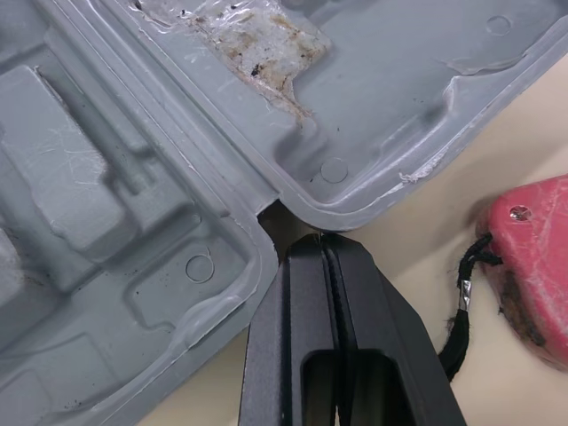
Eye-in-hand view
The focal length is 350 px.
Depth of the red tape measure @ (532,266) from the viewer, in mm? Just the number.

98

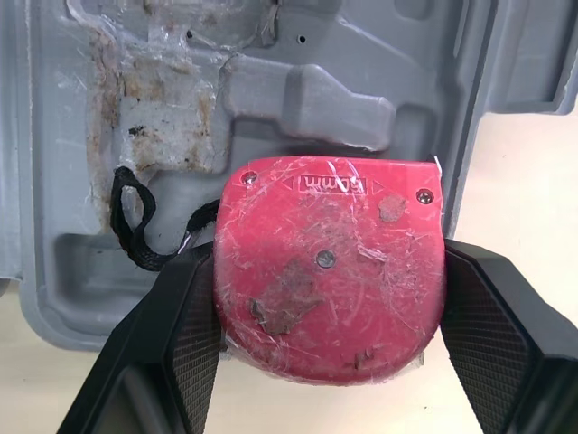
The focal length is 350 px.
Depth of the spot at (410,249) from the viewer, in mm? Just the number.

86

